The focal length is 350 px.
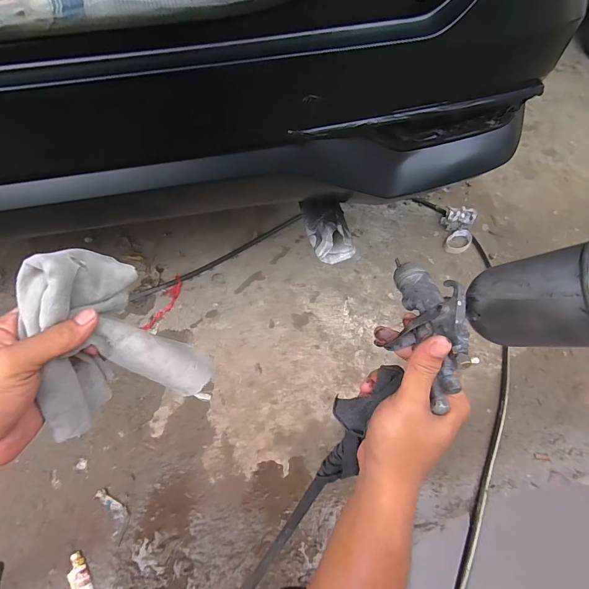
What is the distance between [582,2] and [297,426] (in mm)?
853

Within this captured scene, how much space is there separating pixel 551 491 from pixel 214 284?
92.3 cm

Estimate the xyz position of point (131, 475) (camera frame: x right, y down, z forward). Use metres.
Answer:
(-0.339, 0.377, 0.719)

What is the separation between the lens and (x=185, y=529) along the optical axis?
2.180 ft

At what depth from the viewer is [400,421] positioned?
0.266 meters

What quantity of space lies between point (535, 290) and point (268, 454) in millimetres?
630

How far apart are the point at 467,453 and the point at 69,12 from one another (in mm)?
932

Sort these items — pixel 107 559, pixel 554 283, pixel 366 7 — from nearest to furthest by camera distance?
pixel 554 283 < pixel 366 7 < pixel 107 559

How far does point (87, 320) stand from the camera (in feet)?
0.914

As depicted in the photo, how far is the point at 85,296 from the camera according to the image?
0.288m

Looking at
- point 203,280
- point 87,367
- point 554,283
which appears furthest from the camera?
point 203,280

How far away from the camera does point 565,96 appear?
1.745m

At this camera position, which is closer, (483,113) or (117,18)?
(117,18)

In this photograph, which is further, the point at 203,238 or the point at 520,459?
the point at 203,238

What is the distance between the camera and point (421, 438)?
0.873 ft

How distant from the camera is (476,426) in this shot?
0.763 metres

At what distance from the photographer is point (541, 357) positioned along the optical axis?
34.50 inches

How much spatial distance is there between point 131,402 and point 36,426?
1.879ft

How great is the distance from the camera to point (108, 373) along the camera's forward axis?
0.339 metres

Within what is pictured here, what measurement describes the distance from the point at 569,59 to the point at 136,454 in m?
2.815

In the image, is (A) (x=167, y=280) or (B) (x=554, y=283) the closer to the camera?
(B) (x=554, y=283)

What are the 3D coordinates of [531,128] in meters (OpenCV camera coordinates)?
(0.996, -0.696, 1.451)

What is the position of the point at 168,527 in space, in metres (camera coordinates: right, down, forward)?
(-0.243, 0.450, 0.668)
